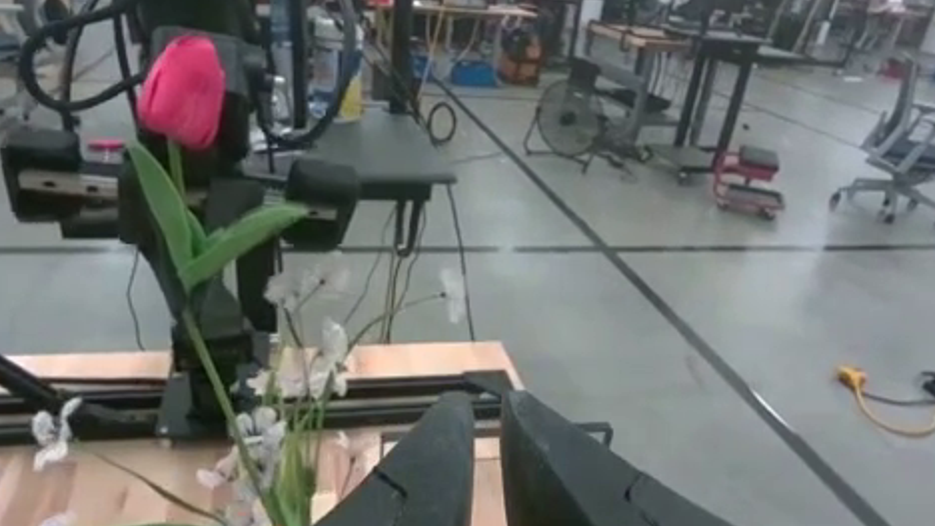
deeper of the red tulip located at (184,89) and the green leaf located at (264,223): the green leaf
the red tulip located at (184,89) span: 1.9 in
